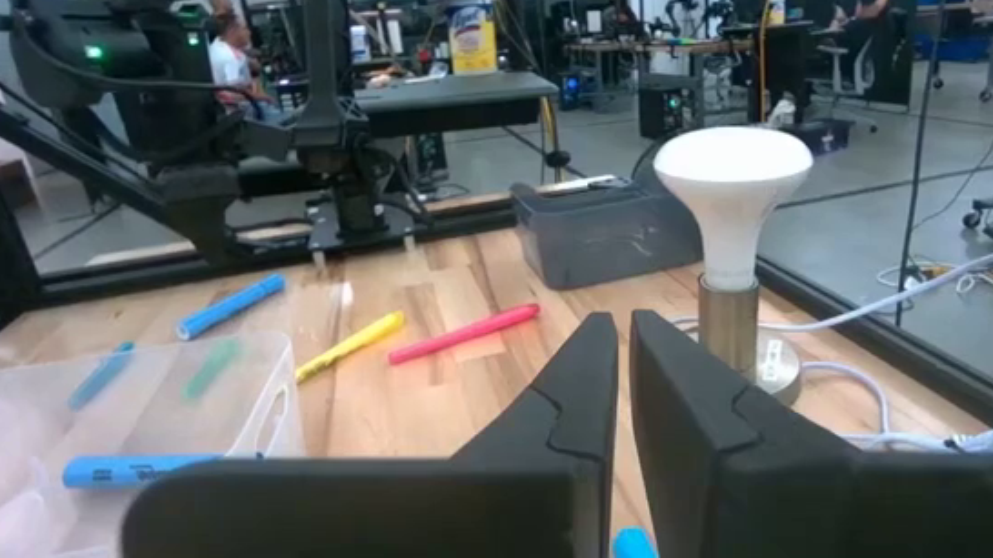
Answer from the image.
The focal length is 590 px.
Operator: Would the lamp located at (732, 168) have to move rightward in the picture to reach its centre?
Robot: No
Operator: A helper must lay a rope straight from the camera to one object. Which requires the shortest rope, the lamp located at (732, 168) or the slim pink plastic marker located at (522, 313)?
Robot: The lamp
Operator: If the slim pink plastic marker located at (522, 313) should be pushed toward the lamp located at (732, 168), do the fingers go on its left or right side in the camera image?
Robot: Left
